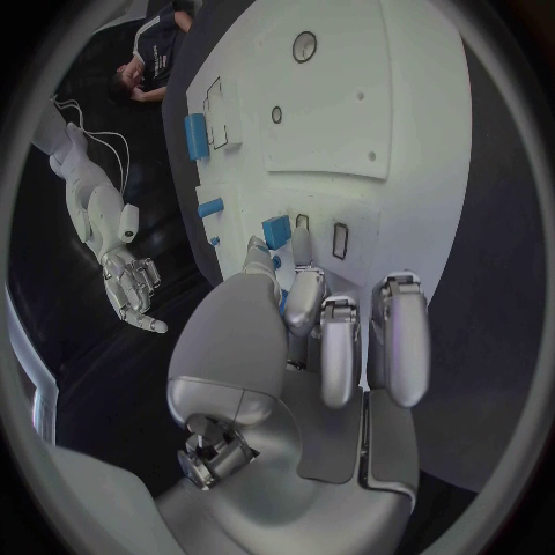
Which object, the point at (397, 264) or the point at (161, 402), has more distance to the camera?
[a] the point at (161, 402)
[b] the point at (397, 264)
a
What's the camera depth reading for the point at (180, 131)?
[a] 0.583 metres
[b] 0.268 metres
b
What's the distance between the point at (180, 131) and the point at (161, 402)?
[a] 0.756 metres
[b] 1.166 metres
a
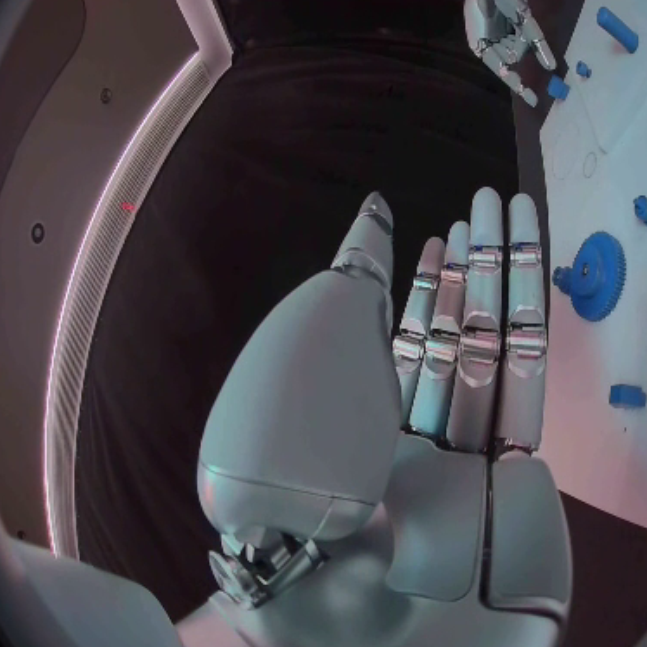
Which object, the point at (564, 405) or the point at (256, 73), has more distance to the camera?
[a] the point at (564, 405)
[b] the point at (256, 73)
b
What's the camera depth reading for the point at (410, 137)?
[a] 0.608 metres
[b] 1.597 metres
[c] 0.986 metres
a
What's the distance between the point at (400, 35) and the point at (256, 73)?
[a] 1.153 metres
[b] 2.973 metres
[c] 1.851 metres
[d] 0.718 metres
d
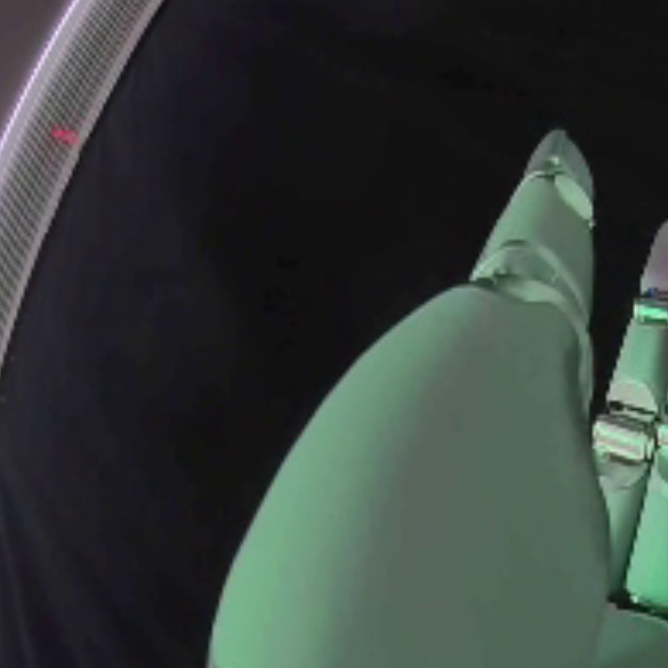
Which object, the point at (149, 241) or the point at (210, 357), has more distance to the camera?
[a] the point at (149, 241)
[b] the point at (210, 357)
a
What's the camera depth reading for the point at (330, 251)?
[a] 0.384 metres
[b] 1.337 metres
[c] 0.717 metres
c
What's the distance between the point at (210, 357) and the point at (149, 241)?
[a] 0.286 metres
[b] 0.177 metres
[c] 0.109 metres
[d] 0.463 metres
a
